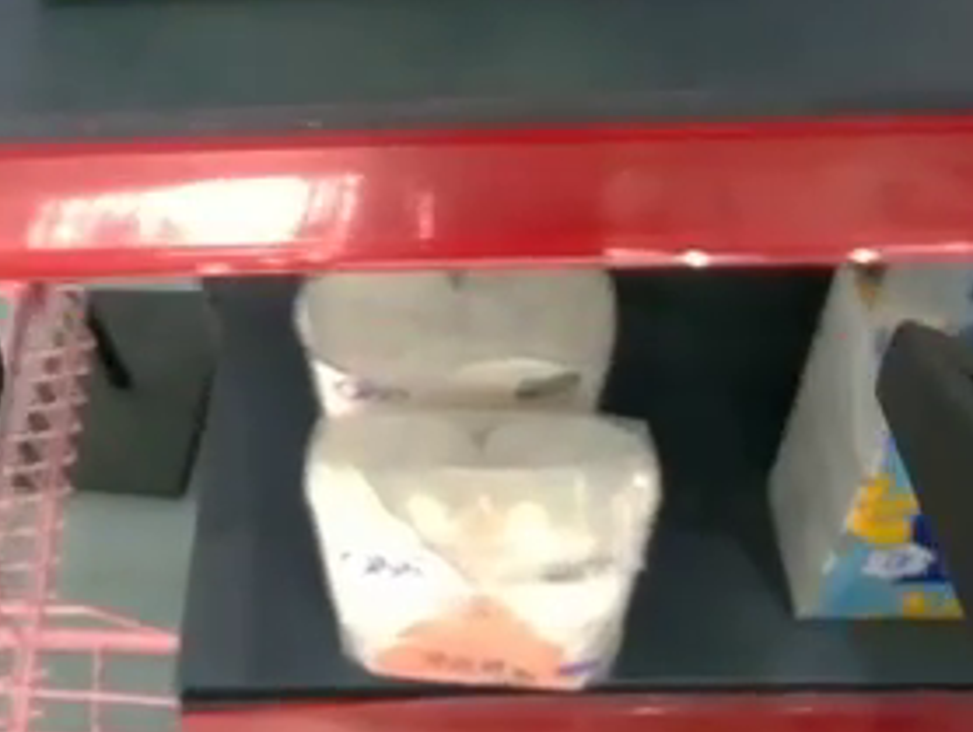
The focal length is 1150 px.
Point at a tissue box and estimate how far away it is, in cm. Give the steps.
Position in the image: (484, 509)
Edges: (319, 538), (641, 556)
Size in the image = √((641 − 319)² + (556 − 538)²) = 323 px
Actual size ≈ 16.0 cm
Depth = focal length × actual size / size in the image = 1150 × 16.0 / 323 = 57.0 cm
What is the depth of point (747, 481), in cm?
73.1
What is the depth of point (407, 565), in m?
0.58
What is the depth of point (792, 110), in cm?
30.6
